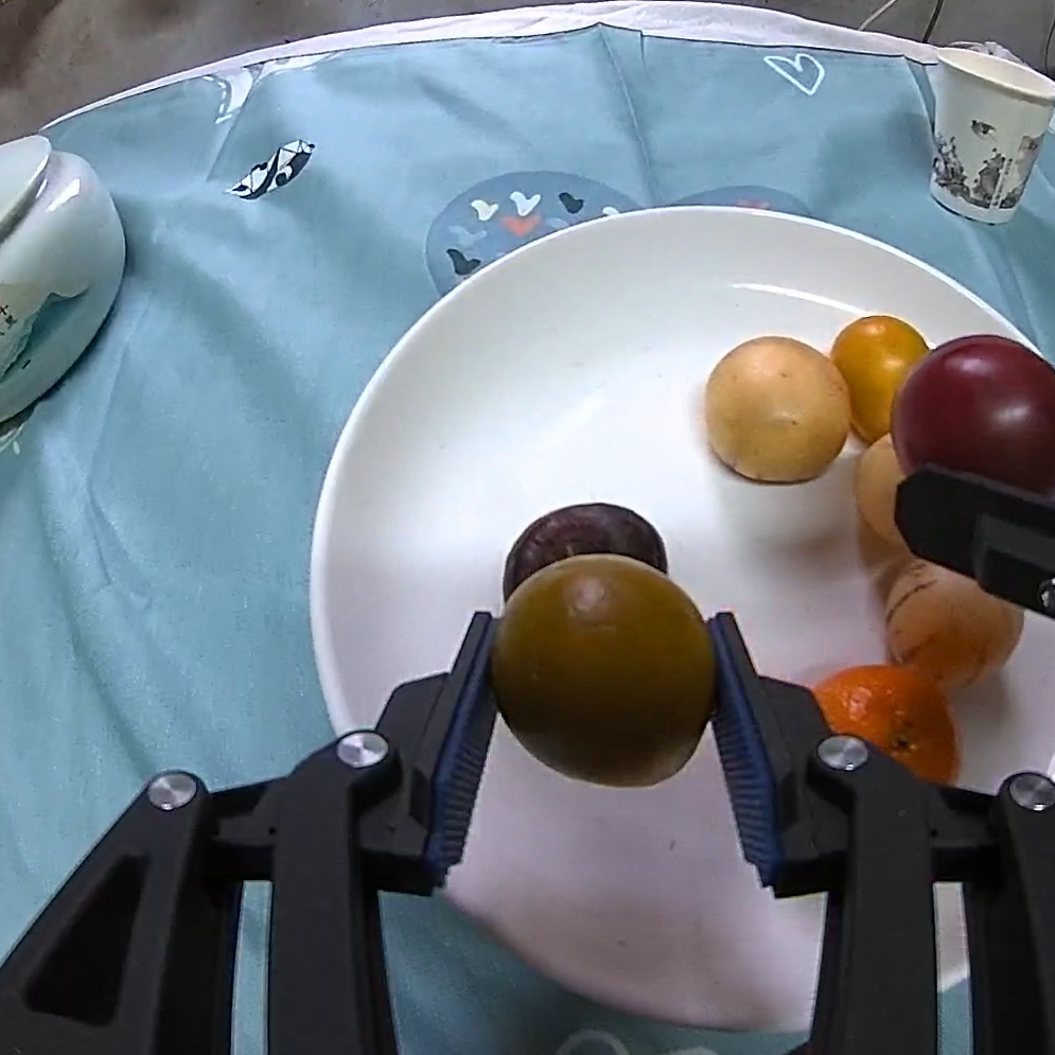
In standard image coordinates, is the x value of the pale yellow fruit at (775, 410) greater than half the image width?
yes

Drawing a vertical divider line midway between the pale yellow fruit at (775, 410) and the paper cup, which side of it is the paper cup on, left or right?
right

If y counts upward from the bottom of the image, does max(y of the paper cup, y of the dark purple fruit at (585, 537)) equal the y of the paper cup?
yes

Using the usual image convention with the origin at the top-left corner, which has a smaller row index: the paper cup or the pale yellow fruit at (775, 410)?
the paper cup

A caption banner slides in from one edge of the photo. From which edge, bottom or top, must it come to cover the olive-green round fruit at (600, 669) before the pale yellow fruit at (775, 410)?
bottom

